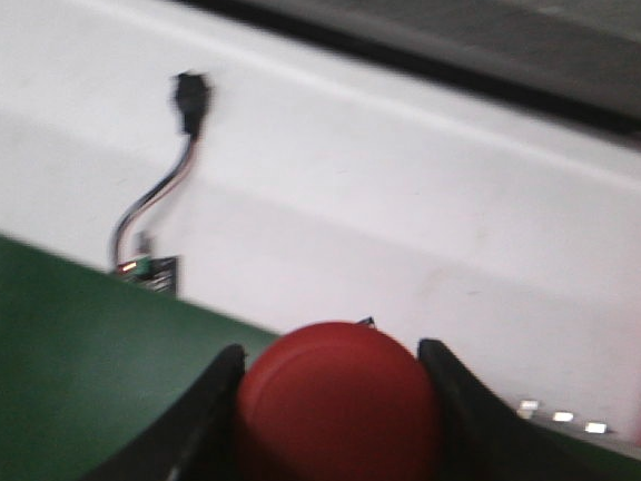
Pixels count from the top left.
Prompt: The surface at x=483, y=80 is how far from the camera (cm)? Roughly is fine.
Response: Approx. 34 cm

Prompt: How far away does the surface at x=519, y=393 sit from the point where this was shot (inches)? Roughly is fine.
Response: Approx. 11 in

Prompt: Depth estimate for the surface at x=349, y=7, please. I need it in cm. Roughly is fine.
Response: Approx. 30 cm

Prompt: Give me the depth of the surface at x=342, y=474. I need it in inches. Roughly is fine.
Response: Approx. 3 in

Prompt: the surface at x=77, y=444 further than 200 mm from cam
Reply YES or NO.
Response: YES

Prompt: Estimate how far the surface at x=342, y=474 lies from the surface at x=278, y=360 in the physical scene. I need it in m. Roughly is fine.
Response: Approx. 0.02 m

